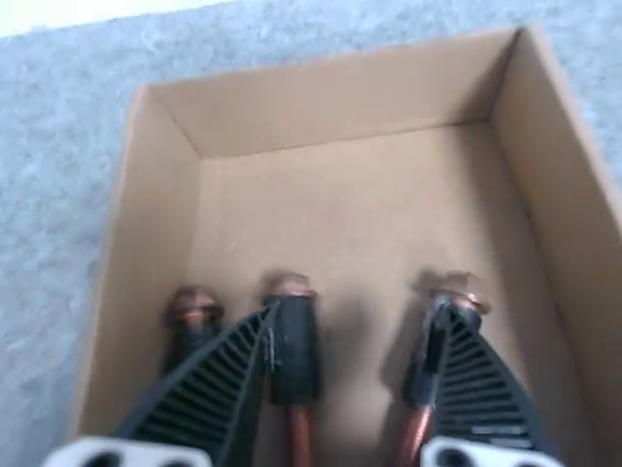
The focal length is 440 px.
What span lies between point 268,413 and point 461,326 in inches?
3.33

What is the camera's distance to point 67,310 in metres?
0.195

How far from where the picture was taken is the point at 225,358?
100 mm

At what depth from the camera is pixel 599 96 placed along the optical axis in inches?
8.31

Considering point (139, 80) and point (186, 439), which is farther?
point (139, 80)

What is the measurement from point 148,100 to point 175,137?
0.020m

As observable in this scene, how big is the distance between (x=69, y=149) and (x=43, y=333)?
0.106 meters

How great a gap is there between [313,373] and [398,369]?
33 millimetres

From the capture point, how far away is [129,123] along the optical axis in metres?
0.164

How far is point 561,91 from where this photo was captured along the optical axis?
0.148m

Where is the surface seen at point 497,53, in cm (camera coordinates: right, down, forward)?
(7.0, -7.2, 17.6)

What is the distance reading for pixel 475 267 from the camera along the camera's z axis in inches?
6.98

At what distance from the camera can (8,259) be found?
0.214 metres

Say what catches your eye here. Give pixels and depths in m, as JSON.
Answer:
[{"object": "box", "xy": [330, 88], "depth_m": 0.184}]

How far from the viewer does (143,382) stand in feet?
0.484

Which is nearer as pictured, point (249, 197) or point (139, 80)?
point (249, 197)

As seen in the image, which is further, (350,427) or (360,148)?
(360,148)

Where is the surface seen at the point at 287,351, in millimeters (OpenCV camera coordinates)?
(-12, 41, 153)
